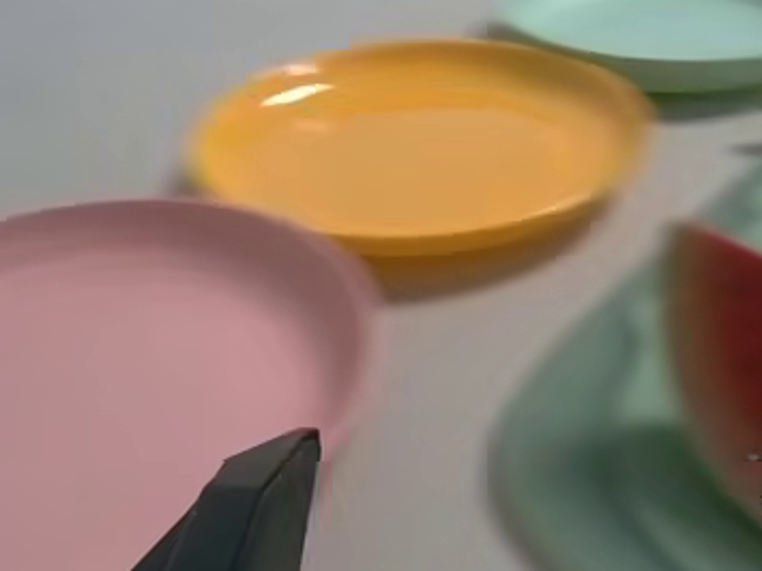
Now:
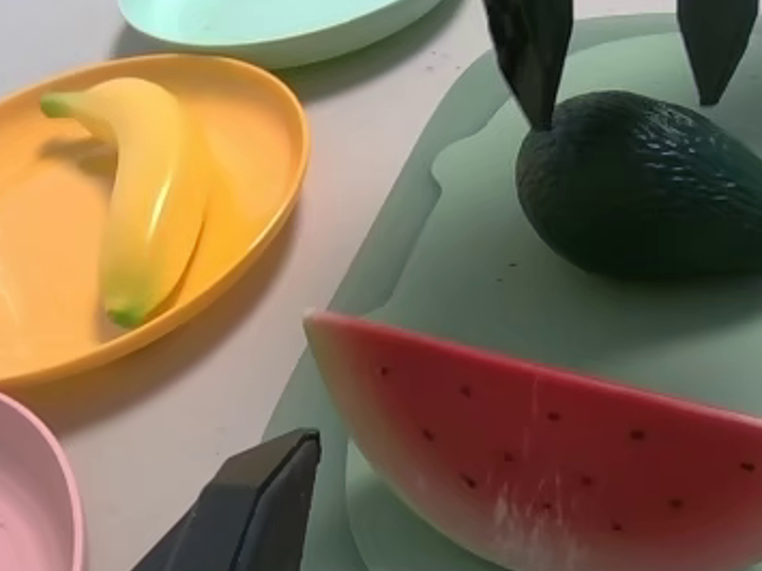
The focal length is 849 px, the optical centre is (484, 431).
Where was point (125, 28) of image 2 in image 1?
[493, 20]
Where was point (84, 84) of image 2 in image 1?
[446, 49]
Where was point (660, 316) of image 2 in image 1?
out of view
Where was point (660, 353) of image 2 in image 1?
out of view
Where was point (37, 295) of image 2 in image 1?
[357, 195]
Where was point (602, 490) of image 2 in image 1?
out of view
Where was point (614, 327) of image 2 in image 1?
out of view
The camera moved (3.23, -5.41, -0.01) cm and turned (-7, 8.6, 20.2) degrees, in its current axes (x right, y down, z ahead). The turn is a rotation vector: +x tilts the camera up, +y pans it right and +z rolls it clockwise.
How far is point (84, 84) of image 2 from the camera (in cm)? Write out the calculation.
Same point in image 1: (446, 49)
Lens distortion: small
Without the rotation = (446, 49) rotated by (7, -8.6, -20.2) degrees = (149, -31)
Parallax in y = -31 - 84 = -115 px
Pixels from centre = -31 - 431 = -462 px
Depth = (focal length × move down - pixels from centre × move ahead) / parallax = (849 × (-5.41) - (-462) × (-0.01)) / (-115) = (-4593.09 - 4.62) / (-115) = -4597.71 / (-115) = 40.0 cm
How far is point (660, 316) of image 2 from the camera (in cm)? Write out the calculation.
Same point in image 1: out of view, so can't triangulate
Depth ≈ 27.8 cm
